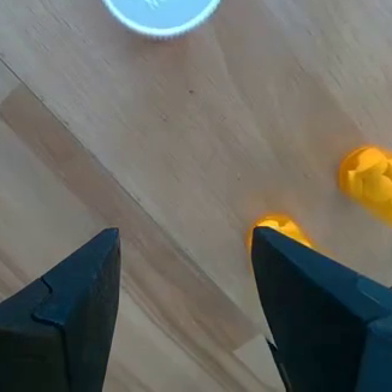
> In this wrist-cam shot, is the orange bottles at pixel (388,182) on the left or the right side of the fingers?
Right for the orange bottles at pixel (388,182).
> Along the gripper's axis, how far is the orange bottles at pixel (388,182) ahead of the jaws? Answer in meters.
That'd be 0.032 m.
